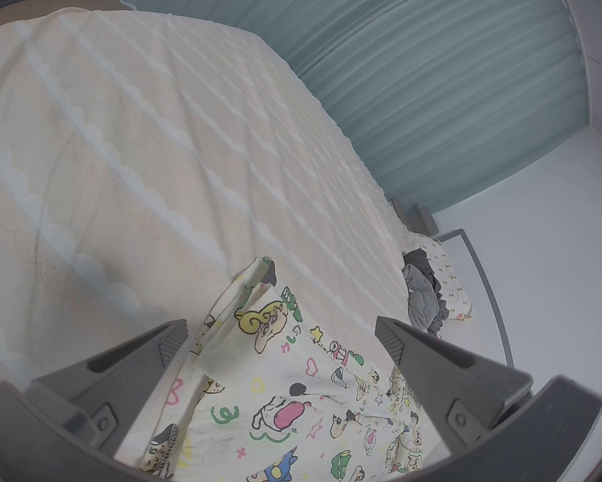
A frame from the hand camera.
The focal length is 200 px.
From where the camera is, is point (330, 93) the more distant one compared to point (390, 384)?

yes

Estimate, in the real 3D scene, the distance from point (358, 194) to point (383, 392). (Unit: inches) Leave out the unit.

22.9

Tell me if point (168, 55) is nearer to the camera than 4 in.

no

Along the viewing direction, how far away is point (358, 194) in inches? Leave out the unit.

27.2

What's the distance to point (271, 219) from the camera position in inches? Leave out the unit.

10.2

